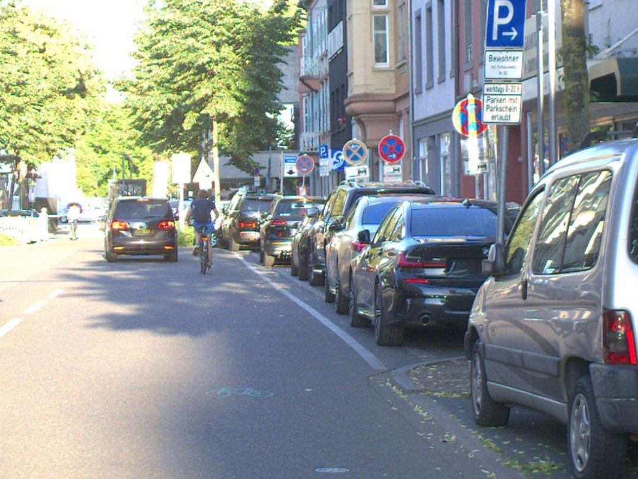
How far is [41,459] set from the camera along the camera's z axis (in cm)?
1170

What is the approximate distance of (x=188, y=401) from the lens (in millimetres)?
15012

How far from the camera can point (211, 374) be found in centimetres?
1725

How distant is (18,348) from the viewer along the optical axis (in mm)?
19574

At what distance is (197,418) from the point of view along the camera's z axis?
45.4ft

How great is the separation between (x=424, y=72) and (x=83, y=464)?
1878 inches

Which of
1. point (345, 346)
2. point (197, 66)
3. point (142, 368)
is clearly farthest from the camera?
point (197, 66)

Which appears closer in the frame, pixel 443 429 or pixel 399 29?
pixel 443 429

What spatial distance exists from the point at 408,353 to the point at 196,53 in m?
51.0

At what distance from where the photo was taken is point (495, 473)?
37.6 ft

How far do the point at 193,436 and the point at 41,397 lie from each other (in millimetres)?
2698

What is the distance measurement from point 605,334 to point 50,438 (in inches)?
160

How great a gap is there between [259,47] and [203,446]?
5905 cm

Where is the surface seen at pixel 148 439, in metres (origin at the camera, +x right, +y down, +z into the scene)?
(-1.06, 1.24, 12.82)

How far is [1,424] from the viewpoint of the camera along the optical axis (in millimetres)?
13449

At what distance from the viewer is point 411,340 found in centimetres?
1991

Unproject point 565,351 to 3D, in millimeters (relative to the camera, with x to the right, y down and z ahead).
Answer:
(1318, 595, 11047)

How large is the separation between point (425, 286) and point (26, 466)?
8.37m

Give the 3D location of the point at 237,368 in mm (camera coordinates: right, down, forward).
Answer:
(-709, 1113, 17888)

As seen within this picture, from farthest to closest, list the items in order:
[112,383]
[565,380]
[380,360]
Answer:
[380,360]
[112,383]
[565,380]

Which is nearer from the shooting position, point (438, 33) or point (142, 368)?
point (142, 368)

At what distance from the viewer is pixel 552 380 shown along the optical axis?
11213 millimetres

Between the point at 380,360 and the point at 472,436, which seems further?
the point at 380,360
